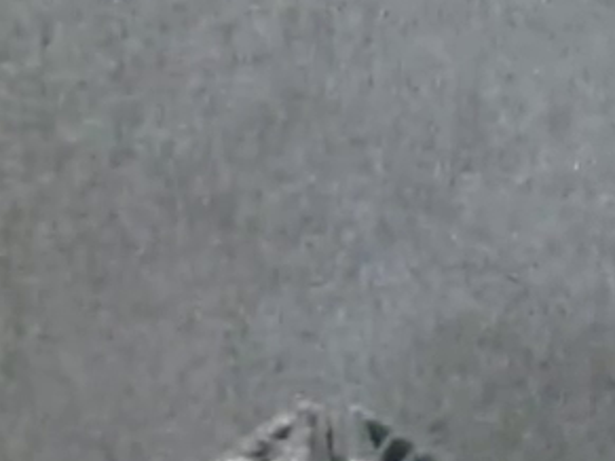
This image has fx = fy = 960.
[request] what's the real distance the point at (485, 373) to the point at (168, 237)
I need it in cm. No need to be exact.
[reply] 5 cm
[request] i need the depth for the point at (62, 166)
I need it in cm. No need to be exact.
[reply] 15 cm
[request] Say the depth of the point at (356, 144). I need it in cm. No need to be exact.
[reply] 15 cm
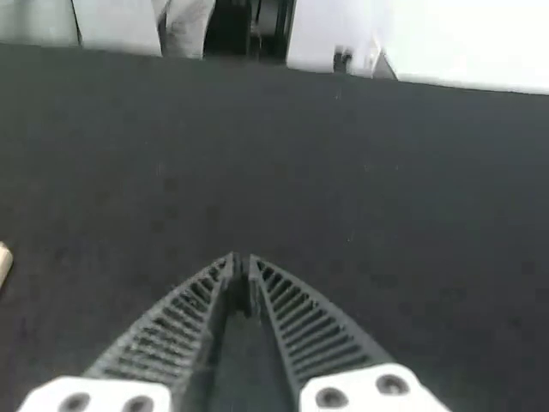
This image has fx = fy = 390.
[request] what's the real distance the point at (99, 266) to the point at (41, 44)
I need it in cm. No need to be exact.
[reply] 27 cm
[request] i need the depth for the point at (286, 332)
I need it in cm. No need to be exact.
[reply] 9 cm
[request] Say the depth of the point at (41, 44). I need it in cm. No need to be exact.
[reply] 37 cm
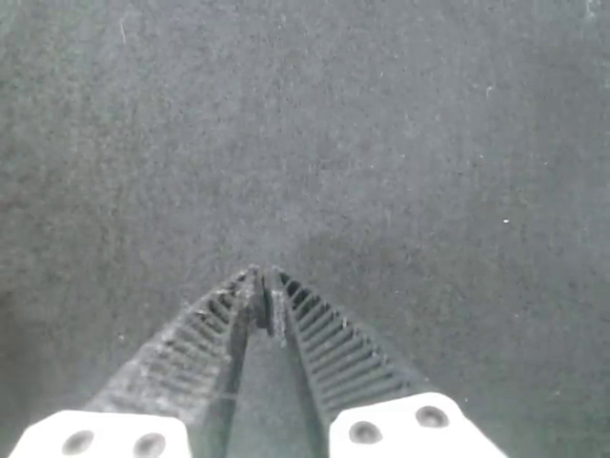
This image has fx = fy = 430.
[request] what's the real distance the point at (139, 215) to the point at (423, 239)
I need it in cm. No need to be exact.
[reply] 9 cm
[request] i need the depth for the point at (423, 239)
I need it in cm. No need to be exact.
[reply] 14 cm
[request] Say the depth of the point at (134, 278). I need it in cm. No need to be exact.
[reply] 14 cm
